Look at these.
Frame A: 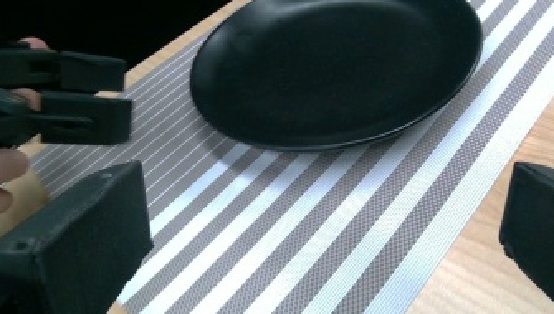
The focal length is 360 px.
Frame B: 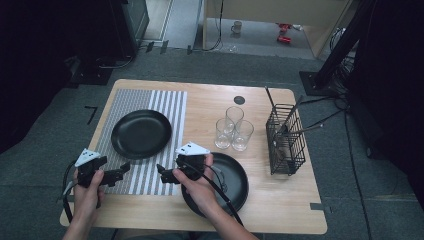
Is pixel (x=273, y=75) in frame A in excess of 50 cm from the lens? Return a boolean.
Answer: false
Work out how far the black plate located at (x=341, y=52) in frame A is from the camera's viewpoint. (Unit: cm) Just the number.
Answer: 28.2
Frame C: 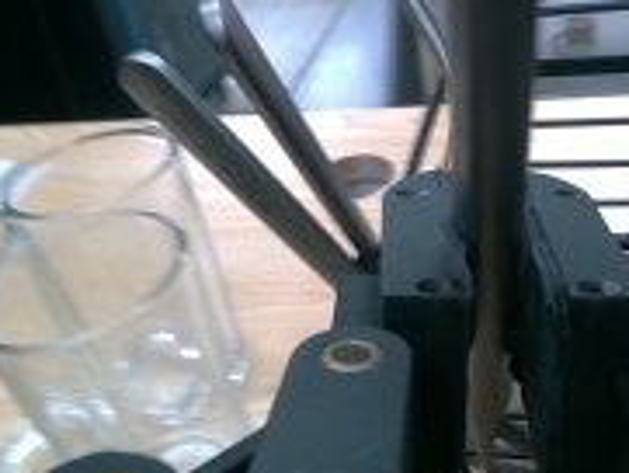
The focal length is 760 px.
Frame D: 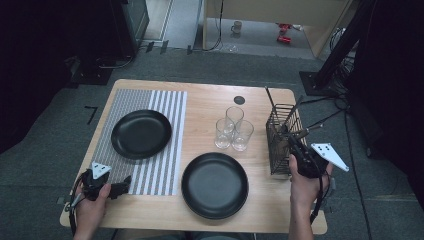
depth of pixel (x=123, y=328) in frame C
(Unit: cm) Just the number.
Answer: 21.0
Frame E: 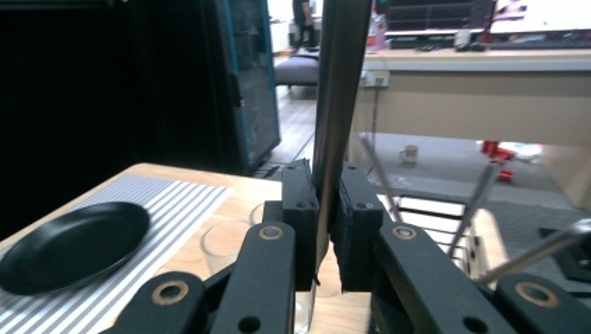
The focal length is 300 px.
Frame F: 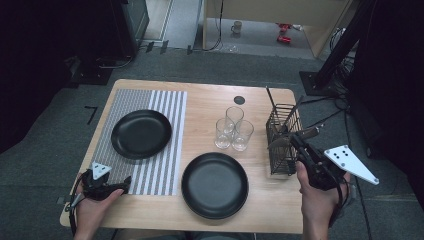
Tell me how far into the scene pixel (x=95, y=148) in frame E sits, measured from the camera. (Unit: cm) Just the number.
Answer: 136.4
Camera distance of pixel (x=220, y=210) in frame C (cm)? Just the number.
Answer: 45.2
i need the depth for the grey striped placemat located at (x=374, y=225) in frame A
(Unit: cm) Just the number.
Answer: 19.1
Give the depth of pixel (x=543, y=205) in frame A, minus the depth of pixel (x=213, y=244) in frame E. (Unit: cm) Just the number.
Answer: -27.7
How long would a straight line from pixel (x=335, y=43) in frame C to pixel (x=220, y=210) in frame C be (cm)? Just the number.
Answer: 197.9
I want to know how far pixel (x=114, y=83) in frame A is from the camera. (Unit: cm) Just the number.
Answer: 25.9
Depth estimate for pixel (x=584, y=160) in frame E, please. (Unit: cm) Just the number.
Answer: 151.6
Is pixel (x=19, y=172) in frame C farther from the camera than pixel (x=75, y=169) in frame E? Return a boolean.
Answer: false
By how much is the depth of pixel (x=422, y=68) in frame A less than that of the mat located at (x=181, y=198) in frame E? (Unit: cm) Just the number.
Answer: 37.9
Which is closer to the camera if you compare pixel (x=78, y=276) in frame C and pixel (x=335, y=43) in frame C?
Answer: pixel (x=78, y=276) in frame C
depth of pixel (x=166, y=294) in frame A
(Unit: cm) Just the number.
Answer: 19.9
